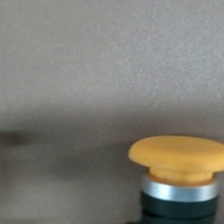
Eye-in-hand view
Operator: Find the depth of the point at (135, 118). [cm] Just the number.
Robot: 16.2
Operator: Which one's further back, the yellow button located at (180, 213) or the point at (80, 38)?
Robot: point at (80, 38)
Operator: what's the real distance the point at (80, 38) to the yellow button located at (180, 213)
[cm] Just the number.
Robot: 8.1
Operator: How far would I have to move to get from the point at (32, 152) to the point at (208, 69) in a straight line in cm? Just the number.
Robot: 8.2
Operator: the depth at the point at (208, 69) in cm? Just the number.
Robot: 15.6
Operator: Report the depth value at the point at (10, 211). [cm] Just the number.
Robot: 17.2
